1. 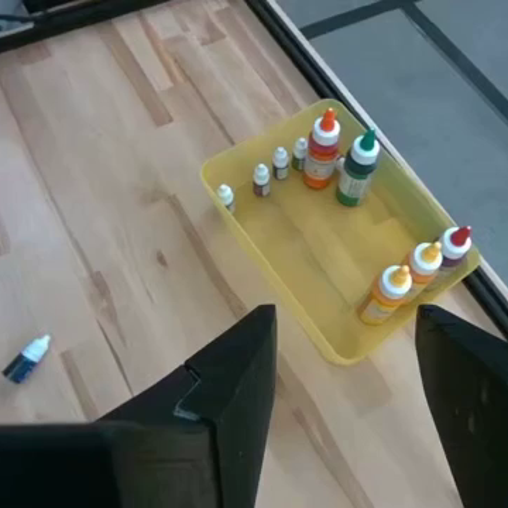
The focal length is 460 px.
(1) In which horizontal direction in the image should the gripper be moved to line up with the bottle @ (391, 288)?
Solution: Right
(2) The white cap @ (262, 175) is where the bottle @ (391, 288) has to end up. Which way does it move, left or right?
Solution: Left
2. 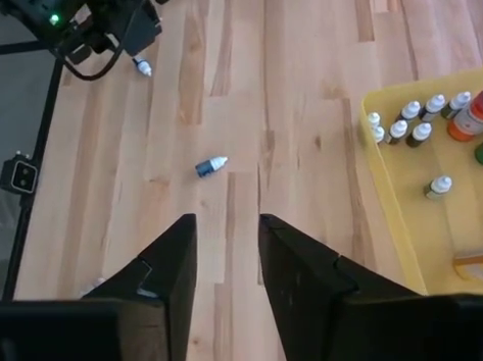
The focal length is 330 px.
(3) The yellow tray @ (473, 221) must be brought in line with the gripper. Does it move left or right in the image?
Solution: Left
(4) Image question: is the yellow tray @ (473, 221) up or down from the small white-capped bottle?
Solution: Down
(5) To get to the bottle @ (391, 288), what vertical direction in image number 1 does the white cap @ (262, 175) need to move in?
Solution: Down
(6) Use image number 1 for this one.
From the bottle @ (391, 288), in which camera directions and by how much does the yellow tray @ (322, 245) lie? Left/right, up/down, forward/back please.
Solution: Left 5.8 centimetres, up 4.0 centimetres and forward 11.9 centimetres
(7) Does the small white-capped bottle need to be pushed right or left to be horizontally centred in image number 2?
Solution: Left
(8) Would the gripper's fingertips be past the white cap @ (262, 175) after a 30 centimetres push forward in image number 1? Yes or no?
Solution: No
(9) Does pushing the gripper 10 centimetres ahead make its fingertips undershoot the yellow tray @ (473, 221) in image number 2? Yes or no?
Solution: Yes
